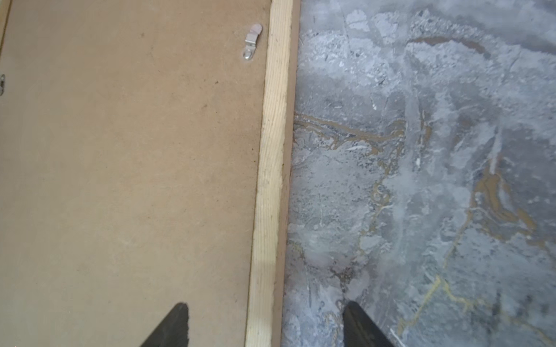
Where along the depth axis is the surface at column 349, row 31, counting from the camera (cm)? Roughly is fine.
16cm

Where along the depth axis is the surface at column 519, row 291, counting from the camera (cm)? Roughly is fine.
11cm

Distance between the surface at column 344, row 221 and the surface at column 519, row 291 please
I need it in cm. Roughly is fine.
8cm

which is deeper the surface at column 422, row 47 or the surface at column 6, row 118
The surface at column 6, row 118

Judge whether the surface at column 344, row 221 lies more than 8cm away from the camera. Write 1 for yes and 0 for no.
1

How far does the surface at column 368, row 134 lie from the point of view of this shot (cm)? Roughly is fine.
14cm

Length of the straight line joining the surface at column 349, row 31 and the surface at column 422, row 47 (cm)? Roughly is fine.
4cm

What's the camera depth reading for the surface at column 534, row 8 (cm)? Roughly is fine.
13cm

